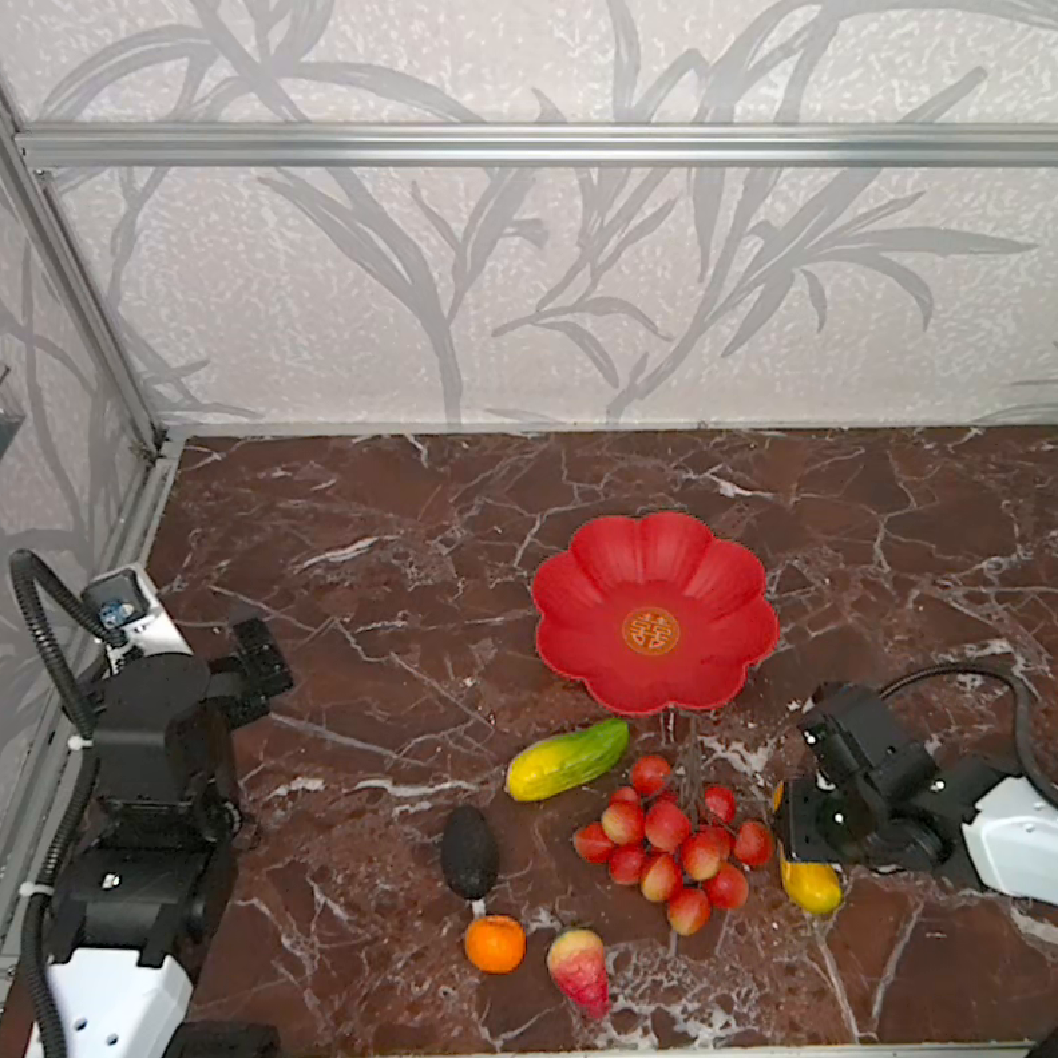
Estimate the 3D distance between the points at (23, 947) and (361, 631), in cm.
55.2
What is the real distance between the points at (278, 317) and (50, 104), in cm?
30.6
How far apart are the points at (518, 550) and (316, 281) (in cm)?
37.9
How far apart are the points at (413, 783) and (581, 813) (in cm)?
16.3
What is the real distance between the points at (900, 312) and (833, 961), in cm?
71.4
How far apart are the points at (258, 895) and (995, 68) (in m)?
1.03
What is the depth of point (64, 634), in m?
1.10
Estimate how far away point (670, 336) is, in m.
1.18
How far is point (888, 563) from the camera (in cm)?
111.9
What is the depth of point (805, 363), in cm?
121.1
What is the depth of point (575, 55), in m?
0.92
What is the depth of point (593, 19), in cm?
89.5
